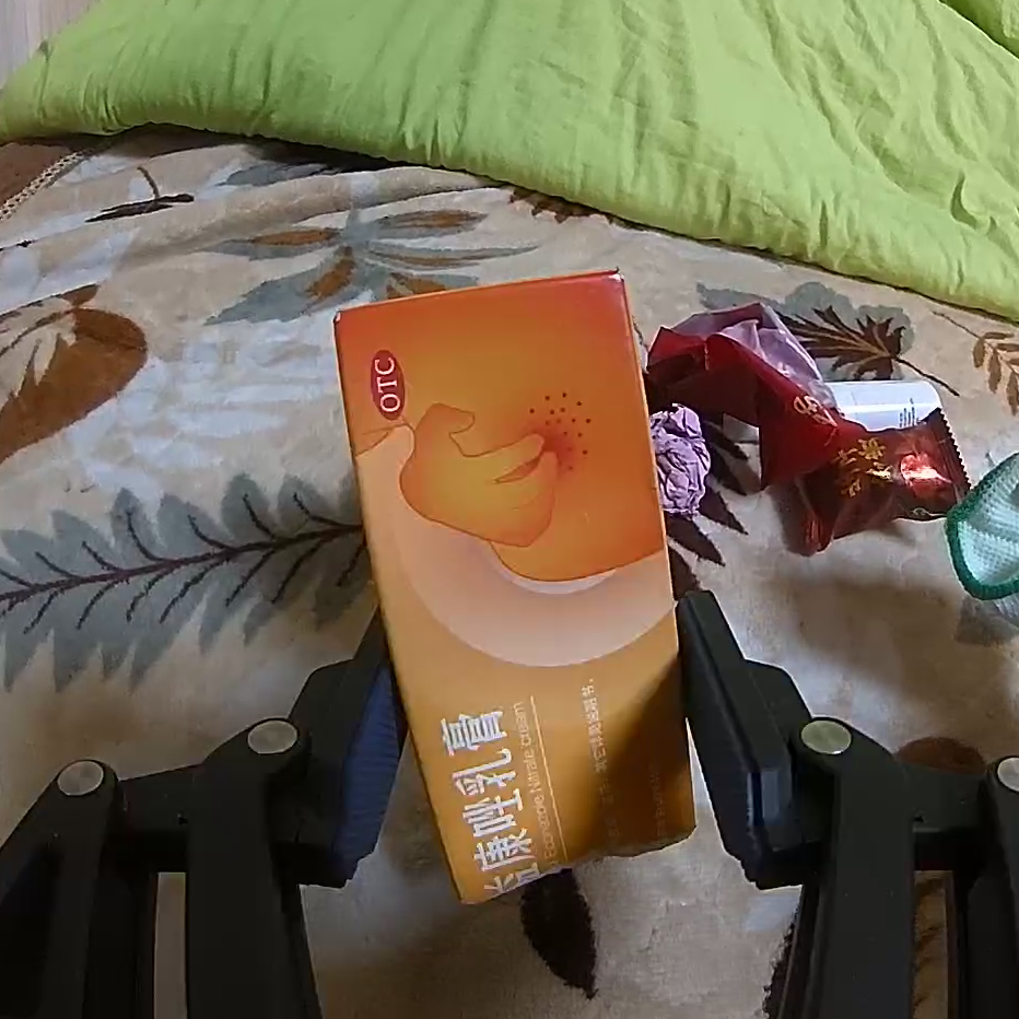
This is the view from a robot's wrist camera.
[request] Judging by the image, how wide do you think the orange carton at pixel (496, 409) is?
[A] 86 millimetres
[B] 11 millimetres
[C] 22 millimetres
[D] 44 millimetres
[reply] [D]
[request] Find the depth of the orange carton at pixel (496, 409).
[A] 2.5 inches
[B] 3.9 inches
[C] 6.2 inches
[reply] [B]
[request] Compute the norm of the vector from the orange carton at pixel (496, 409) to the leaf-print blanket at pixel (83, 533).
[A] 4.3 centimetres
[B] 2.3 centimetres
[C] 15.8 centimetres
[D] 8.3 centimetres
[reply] [C]
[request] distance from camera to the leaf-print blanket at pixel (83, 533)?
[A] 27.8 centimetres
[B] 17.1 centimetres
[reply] [B]
